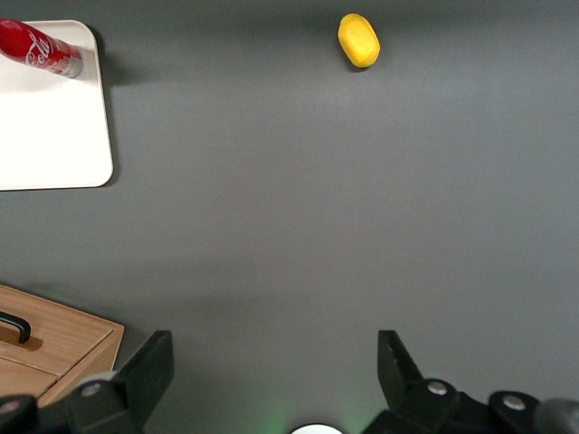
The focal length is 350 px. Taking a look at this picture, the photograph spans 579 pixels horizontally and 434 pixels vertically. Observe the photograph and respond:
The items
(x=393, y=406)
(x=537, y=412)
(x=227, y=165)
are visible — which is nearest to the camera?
(x=537, y=412)

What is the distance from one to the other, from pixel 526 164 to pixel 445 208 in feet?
0.536

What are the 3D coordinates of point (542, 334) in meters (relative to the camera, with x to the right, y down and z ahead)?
(0.493, 0.234, 0.684)

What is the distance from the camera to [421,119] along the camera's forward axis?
0.604 m

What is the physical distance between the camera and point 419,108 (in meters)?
0.600

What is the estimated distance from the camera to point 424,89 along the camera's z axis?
594 millimetres

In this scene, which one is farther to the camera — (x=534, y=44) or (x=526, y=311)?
(x=526, y=311)

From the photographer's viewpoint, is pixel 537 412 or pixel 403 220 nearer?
pixel 537 412

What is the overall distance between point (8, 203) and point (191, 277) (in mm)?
350

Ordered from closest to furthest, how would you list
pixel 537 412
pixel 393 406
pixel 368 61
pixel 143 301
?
pixel 537 412 < pixel 393 406 < pixel 368 61 < pixel 143 301

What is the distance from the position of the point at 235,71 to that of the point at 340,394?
64.5cm

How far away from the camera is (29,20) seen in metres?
0.563

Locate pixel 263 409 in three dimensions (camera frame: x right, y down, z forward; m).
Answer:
(-0.061, 0.391, 0.706)

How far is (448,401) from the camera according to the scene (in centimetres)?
8.9

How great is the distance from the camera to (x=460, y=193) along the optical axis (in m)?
0.628

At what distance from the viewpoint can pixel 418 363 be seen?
69.1 centimetres

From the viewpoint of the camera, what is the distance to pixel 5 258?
2.098 feet

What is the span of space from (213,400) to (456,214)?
598 mm

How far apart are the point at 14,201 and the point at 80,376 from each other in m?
0.337

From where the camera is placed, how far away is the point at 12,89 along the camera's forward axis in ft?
1.915

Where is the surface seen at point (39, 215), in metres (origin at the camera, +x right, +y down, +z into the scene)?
(-0.461, -0.003, 0.625)

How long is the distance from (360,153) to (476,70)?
240 mm
